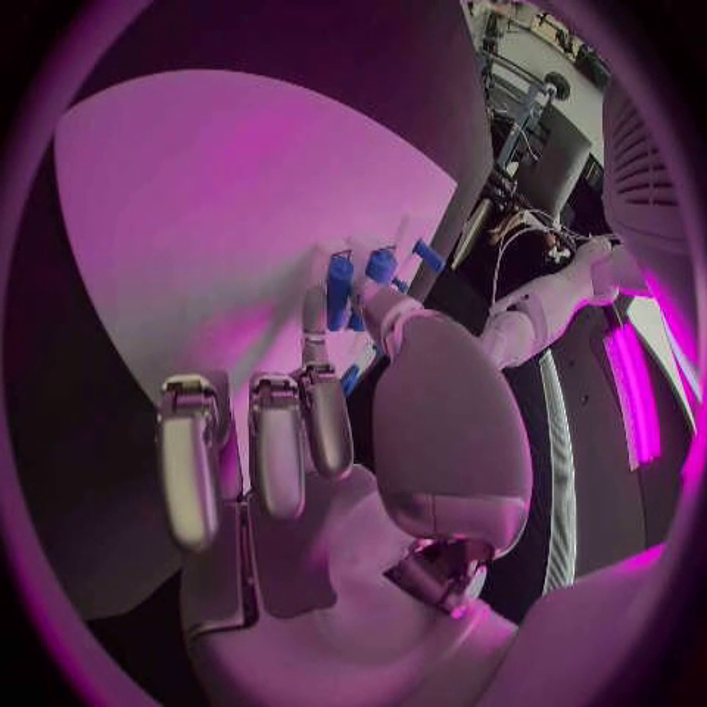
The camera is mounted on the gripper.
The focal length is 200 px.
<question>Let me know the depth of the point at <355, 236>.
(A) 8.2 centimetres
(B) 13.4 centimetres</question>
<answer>(B) 13.4 centimetres</answer>
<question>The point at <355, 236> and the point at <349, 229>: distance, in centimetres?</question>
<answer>1.1 centimetres</answer>
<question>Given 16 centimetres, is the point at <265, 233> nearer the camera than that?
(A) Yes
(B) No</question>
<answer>(A) Yes</answer>
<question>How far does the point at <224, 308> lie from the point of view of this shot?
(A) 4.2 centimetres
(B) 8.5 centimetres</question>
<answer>(B) 8.5 centimetres</answer>
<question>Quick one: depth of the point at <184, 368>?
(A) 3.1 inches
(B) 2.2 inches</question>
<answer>(A) 3.1 inches</answer>
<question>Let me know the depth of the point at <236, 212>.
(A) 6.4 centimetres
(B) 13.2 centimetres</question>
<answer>(A) 6.4 centimetres</answer>
